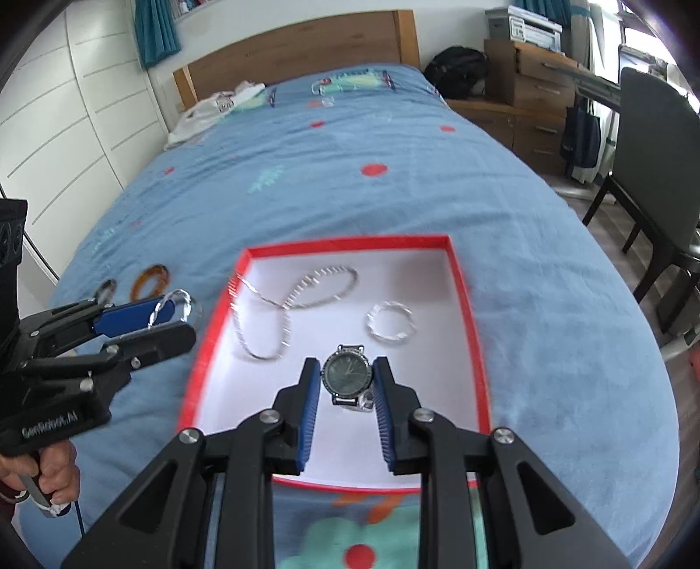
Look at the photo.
Q: Are the camera and the red box located at x=435, y=284 less than 40 centimeters apart? (yes/no)
A: yes
Q: Tell me the distance between the camera and pixel x=207, y=131. Answer in centimeters. No need to be exact. Tell me briefly.
A: About 98 centimeters.
Q: For this image, determine the depth of pixel x=272, y=346. Answer in centimeters. No need to be exact. Tell me briefly.
A: Looks like 23 centimeters.
Q: Which one is more in the foreground, pixel x=405, y=218 or the watch located at x=349, y=373? Answer in a sentence.
A: The watch located at x=349, y=373 sits closer.
